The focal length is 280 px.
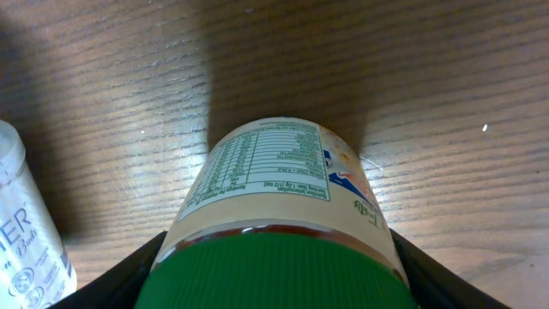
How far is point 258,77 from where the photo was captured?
101mm

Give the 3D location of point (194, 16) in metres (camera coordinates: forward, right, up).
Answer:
(0.093, -0.026, 0.046)

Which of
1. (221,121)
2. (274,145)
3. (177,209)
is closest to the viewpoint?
(274,145)

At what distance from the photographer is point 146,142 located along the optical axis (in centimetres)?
11.7

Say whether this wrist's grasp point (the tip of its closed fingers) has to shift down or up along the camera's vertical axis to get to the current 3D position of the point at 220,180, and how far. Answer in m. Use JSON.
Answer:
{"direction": "up", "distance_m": 0.027}

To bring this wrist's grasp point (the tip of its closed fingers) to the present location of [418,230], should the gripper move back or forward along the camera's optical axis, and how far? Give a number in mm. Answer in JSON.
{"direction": "forward", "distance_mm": 36}

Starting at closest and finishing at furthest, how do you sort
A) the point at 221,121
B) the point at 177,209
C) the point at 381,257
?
the point at 381,257, the point at 221,121, the point at 177,209

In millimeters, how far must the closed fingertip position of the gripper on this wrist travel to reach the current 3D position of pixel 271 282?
42

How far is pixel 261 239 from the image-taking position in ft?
0.200

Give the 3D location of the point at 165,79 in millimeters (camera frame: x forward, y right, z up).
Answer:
(104, -40, 28)

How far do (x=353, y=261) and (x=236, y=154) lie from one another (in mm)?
49

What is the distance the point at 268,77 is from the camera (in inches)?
3.97

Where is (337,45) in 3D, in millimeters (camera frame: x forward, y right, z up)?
(94, 22, 36)

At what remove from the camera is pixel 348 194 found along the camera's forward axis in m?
0.078

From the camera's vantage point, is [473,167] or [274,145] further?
[473,167]

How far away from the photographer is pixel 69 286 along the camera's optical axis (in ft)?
0.435

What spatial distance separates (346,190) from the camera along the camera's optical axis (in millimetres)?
79

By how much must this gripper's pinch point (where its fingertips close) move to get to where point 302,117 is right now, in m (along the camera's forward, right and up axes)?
(0.012, 0.012, 0.049)

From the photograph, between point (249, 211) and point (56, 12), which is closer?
point (249, 211)

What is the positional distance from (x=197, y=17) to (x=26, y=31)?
2.48 inches

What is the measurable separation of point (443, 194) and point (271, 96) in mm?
86

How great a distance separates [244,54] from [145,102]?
44mm

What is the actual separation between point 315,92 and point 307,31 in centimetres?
2.1

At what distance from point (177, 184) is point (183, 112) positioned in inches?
1.40

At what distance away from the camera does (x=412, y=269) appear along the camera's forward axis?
7.4 cm

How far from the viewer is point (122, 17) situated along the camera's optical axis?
0.094 m

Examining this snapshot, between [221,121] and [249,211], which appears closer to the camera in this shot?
[249,211]
